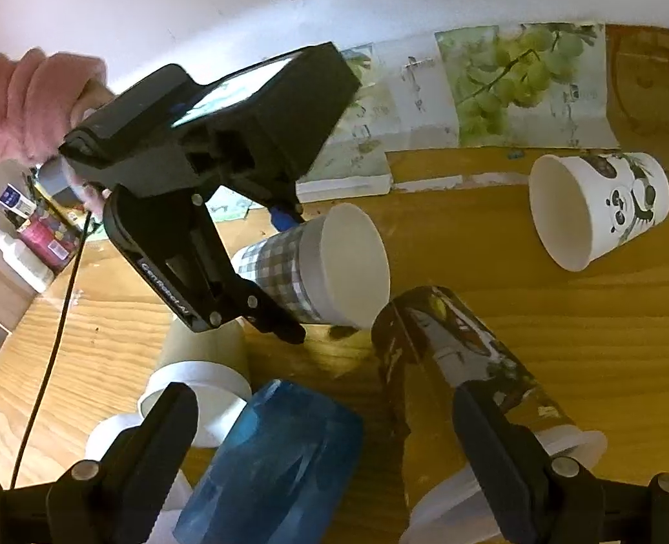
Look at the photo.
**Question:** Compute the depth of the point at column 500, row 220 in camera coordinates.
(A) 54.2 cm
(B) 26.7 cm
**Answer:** B

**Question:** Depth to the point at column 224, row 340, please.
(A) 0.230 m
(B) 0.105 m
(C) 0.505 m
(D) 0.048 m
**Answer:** A

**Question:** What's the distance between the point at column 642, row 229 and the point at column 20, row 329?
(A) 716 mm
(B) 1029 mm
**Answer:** A

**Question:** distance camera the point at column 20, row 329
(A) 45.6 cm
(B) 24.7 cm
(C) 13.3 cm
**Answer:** A

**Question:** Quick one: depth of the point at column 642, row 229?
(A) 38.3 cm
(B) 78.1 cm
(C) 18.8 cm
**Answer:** C

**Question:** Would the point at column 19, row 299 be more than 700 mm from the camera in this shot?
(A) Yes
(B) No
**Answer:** B

